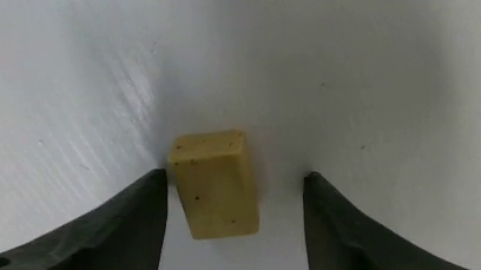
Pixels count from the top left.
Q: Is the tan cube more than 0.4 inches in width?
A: yes
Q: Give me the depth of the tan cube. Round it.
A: 5 inches
